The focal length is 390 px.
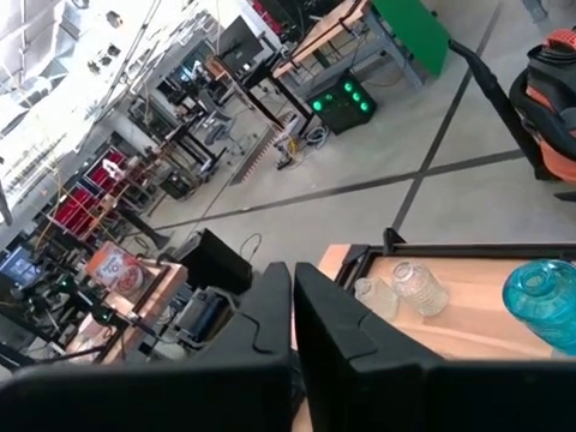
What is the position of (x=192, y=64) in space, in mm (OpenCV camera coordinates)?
(-1298, -2051, 5176)

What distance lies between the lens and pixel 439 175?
7.901 feet

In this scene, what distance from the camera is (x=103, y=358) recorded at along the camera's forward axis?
1.92m

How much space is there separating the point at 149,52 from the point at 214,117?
1180 millimetres

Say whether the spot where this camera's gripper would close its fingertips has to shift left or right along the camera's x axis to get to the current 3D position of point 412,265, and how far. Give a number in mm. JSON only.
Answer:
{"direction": "right", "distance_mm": 218}

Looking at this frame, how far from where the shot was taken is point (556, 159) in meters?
1.50

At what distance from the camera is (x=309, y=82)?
3.92m

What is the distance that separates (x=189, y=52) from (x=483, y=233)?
4.54 m

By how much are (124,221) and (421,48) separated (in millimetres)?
4124

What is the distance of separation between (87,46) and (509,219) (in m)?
5.03

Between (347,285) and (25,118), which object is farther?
(25,118)

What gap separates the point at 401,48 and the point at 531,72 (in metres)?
2.06

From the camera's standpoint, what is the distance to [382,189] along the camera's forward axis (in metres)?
2.74

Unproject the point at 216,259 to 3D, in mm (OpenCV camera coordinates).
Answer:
(-543, 328, 2913)

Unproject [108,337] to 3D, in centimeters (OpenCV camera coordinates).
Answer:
(-93.7, 63.4, 196.8)

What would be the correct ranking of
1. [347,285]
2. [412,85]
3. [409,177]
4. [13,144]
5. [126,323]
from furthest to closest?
[13,144] → [412,85] → [409,177] → [126,323] → [347,285]

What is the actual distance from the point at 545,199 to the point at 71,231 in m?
4.93

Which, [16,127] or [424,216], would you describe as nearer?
[424,216]

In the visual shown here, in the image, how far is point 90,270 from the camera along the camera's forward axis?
2.05 meters

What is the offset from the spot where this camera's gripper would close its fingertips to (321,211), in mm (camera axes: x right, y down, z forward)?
(250, -52, 3033)

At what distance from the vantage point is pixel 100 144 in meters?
5.00

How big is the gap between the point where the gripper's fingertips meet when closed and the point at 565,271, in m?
0.36

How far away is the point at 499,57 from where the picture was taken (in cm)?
281.7

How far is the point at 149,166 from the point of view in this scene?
17.532 ft

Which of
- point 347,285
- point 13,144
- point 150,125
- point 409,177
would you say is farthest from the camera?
point 150,125

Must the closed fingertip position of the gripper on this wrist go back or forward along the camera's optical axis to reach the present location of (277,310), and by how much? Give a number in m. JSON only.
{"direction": "back", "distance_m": 0.034}

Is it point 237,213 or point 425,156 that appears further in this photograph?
point 237,213
